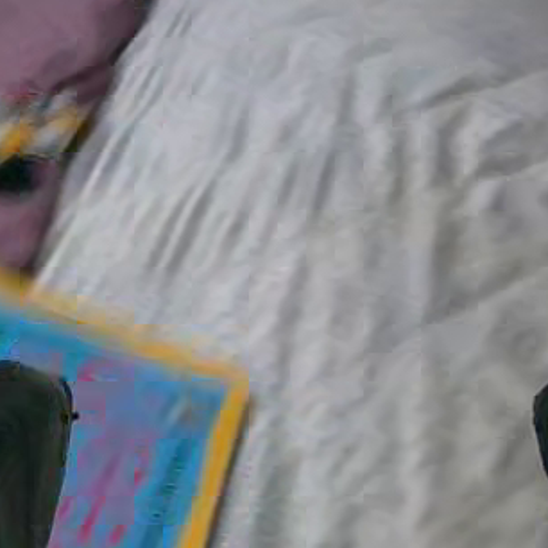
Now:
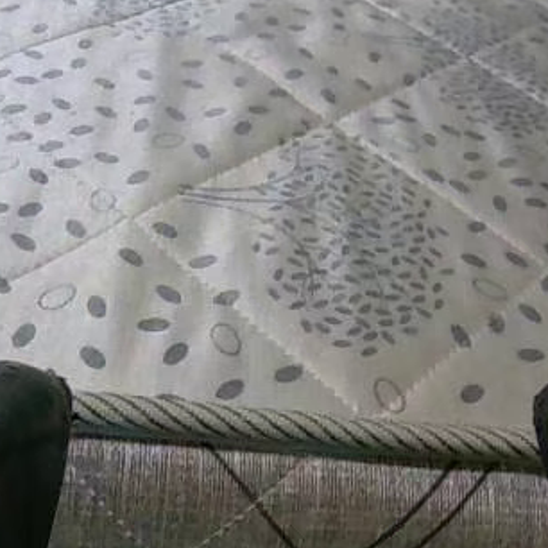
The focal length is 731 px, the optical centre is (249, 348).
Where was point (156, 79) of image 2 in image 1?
[431, 412]
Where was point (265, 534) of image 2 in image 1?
out of view
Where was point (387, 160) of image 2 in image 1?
out of view
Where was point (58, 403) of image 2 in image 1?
on the gripper
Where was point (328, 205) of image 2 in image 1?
out of view
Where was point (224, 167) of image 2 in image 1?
[492, 504]
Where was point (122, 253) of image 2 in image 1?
out of view
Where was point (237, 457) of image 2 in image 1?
out of view
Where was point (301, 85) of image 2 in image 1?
out of view
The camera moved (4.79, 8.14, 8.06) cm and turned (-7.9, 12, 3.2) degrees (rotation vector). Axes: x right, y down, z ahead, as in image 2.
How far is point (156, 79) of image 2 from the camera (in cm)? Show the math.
In image 1: (431, 412)
Lens distortion: small
With the camera's turn undone = (431, 412) rotated by (7.9, -12, -3.2) degrees = (274, 305)
Disparity in y = 305 - 79 = 226 px
Pixels from centre = 305 - 348 = -43 px
Depth = (focal length · move down - pixels from centre · move ahead) / disparity = (731 · 8.14 - (-43) · 8.06) / 226 = (5950.34 - (-346.58)) / 226 = 6296.92 / 226 = 27.9 cm
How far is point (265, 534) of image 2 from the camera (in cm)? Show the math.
In image 1: out of view, so can't triangulate
Depth by eye ≈ 19.0 cm
